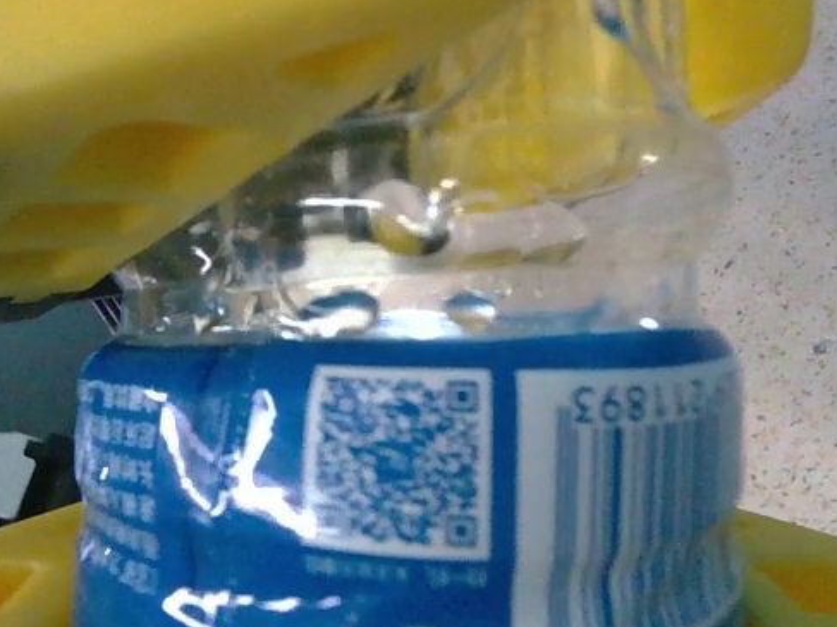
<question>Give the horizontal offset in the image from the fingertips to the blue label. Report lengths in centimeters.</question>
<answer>right 0.3 cm</answer>
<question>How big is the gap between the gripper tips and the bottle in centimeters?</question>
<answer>~5.2 cm</answer>
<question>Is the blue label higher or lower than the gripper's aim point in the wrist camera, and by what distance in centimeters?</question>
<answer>up 3.7 cm</answer>
